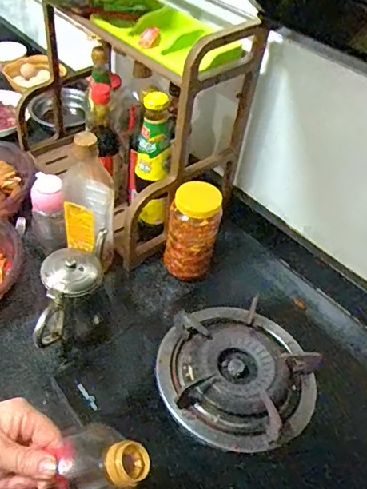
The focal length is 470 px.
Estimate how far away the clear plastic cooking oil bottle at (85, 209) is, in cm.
74.2
